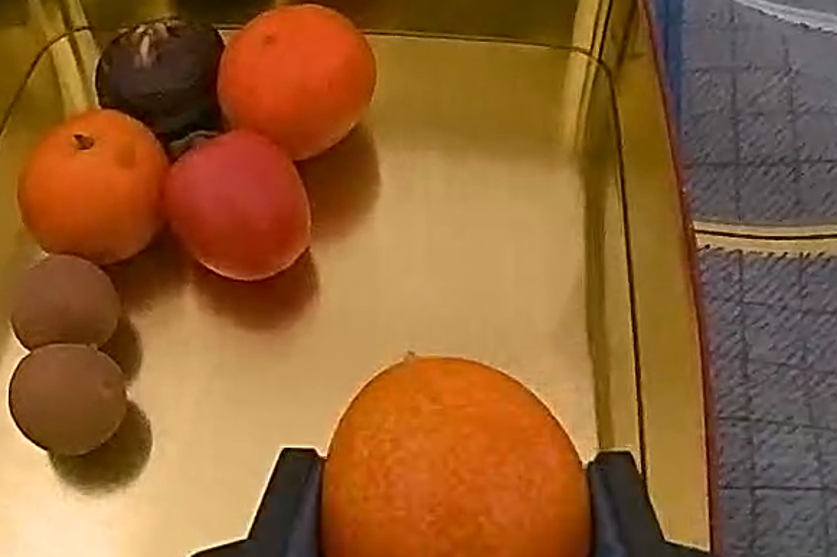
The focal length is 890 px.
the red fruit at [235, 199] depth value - 19.0 centimeters
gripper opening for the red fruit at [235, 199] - 3.1 centimeters
